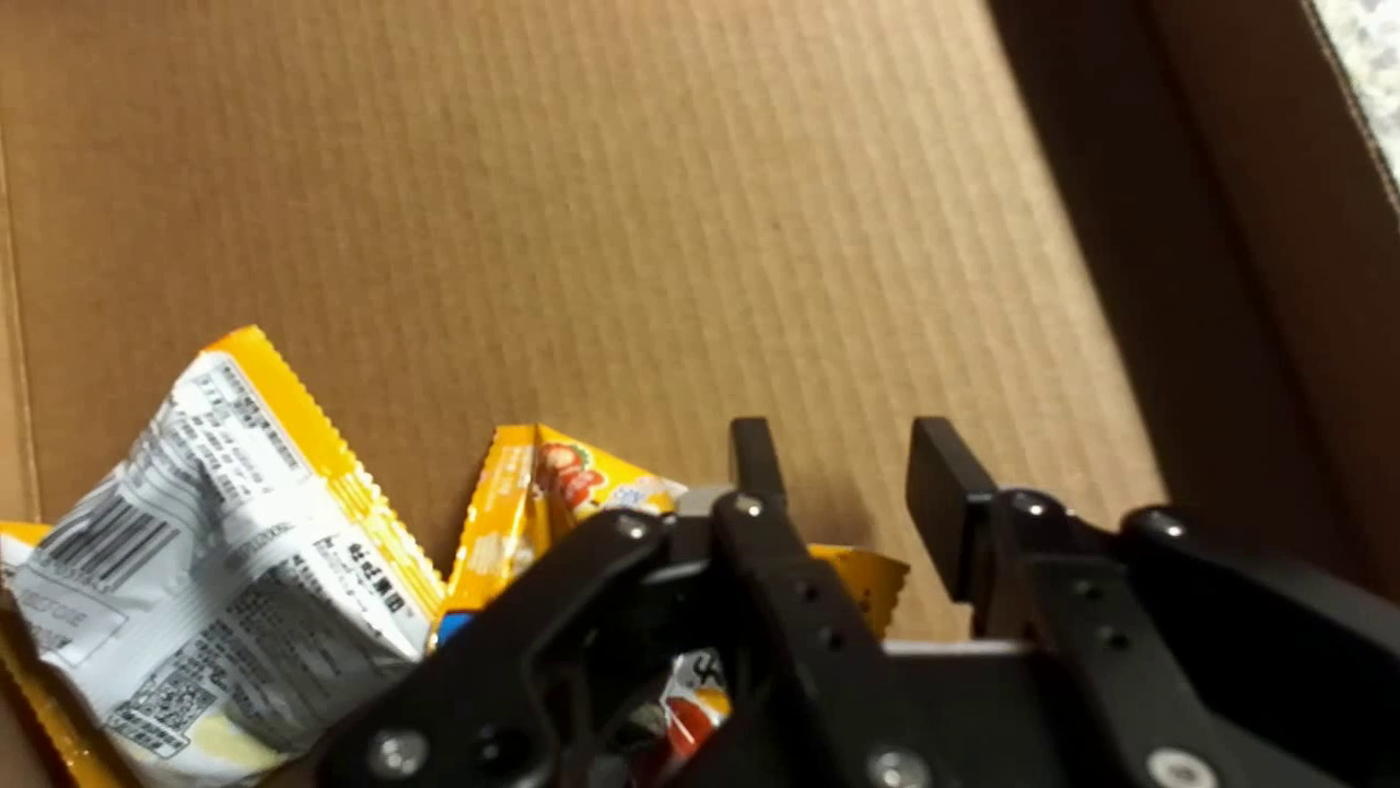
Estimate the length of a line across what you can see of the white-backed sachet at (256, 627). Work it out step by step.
True size ~ 7.6 cm
Endpoints: (124, 460), (332, 722)
Size in pixels = sqrt((332 - 124)**2 + (722 - 460)**2) = 335 px
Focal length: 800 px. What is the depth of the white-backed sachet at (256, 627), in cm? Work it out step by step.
Distance = focal length * true size / size in pixels = 800 * 7.6 / 335 = 18.1 cm
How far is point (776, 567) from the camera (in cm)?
10.4
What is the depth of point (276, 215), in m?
0.227
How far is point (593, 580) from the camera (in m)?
0.107
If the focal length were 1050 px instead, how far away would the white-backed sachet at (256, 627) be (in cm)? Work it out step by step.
Distance = focal length * true size / size in pixels = 1050 * 7.6 / 335 = 23.8 cm
